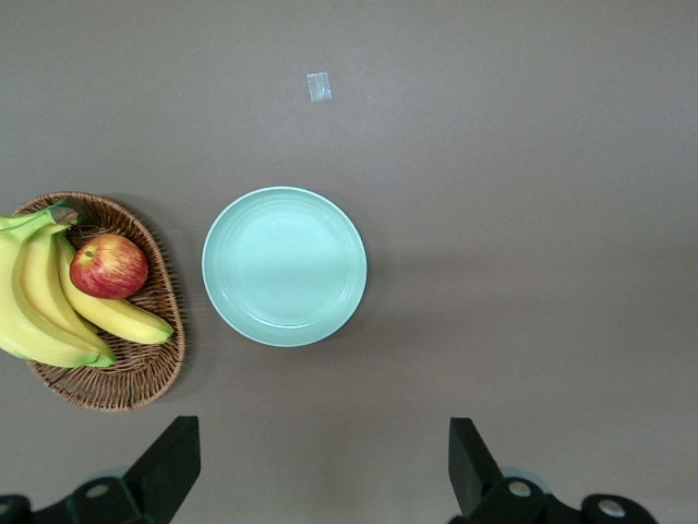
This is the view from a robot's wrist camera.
Point (32, 469) sits 597 millimetres from the camera.
Of point (178, 490) and the plate at (286, 266), the one farther from the camera is the plate at (286, 266).
Of the two, point (529, 500) and point (618, 280), the farther is point (618, 280).
Point (553, 459) is at a depth of 592 millimetres.
As far as I can tell, point (636, 227) is 523 millimetres from the camera.
The photo places point (312, 474) at a depth of 598 millimetres.
